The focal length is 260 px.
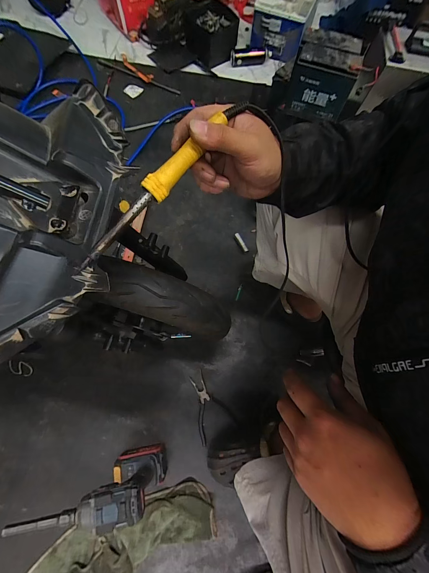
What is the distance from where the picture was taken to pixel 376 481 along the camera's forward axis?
0.677 feet

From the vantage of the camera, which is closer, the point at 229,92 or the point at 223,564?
the point at 223,564

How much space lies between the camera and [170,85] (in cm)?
110.2

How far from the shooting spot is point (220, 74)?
1160 millimetres

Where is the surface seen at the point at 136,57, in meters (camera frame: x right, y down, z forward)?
(-0.347, -1.022, 1.152)

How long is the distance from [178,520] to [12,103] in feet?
5.128

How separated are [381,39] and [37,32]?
1.375 meters

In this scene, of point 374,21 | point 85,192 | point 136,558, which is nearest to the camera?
point 85,192

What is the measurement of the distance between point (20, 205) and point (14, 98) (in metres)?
1.203

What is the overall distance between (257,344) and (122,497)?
49.4cm

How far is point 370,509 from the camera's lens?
20.0 cm

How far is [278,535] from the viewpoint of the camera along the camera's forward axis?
397 millimetres

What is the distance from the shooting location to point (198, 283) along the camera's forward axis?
0.858 metres

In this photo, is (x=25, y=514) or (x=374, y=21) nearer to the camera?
(x=25, y=514)

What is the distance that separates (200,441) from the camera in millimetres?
715

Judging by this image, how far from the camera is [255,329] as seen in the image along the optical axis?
822 mm

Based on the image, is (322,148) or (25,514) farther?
(25,514)

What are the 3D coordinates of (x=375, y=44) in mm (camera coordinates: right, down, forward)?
(520, -782, 834)

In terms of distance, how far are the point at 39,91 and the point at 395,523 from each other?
4.985 feet

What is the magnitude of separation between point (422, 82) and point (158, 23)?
1.316m

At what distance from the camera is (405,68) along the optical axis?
754 millimetres

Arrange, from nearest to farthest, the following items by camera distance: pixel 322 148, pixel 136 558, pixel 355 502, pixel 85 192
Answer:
pixel 355 502, pixel 85 192, pixel 322 148, pixel 136 558

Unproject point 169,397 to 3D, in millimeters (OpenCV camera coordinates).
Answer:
(-130, 322, 751)
